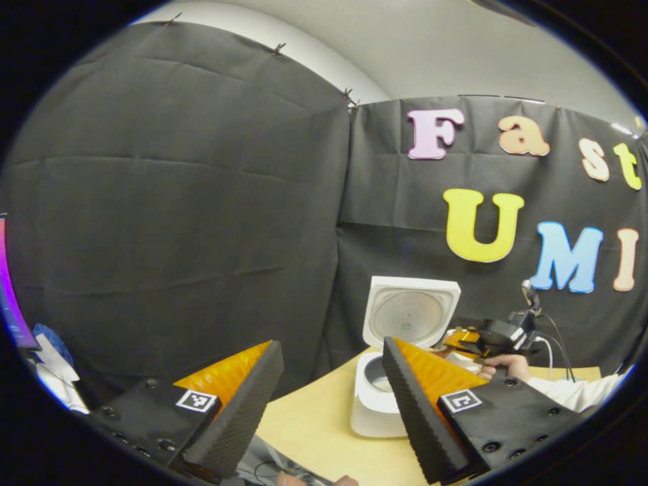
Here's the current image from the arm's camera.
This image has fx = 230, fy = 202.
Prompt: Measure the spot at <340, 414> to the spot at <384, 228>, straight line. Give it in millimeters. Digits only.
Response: 918

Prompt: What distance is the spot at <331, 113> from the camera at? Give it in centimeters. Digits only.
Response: 114.9

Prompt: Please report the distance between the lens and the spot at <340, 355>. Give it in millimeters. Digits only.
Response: 1201

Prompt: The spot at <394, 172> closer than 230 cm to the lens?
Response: yes

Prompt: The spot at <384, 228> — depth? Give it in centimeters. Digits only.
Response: 109.5

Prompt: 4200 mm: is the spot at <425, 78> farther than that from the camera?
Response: no

